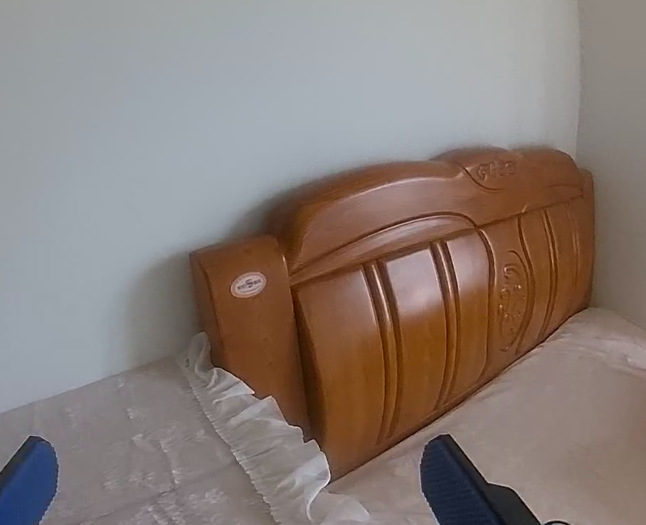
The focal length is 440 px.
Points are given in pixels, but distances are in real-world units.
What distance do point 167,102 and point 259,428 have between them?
499mm

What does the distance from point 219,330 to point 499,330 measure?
741 millimetres

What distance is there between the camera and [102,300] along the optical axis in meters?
0.64

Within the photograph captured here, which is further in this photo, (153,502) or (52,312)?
(52,312)

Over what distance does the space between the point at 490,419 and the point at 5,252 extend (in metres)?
1.08

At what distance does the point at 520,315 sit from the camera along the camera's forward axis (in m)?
1.12

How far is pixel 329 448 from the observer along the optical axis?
0.79 metres

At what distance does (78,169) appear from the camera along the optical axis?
0.57m

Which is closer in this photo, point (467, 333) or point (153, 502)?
point (153, 502)

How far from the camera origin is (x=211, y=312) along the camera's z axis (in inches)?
25.84

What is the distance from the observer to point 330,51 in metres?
0.76

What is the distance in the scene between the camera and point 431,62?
91.5cm

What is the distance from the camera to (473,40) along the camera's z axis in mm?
980

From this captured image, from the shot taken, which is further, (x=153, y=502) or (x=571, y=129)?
(x=571, y=129)

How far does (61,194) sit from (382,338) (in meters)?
0.60

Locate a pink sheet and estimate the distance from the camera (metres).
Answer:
(582,454), 0.873 metres

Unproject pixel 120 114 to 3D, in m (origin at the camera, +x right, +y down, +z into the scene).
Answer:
(-0.289, -0.229, 0.584)

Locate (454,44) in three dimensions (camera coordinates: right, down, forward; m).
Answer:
(0.334, -0.524, 0.943)
